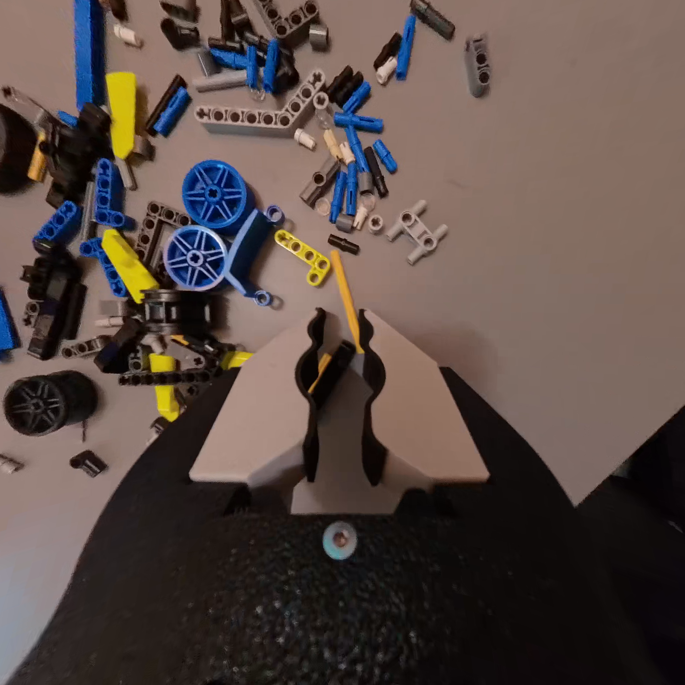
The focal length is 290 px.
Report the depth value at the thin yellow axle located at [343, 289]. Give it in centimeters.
14.8cm or so.
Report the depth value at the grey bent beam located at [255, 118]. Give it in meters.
Approximately 0.141m.
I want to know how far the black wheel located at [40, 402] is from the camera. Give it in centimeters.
The black wheel located at [40, 402] sits about 14.6cm away.
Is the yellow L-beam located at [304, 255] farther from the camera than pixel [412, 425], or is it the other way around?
I'd go with the yellow L-beam located at [304, 255].
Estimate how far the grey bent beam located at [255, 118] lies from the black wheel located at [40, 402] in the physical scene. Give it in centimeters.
Estimated: 17.8cm.
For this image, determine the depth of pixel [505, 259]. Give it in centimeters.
Roughly 14.9cm from the viewpoint.
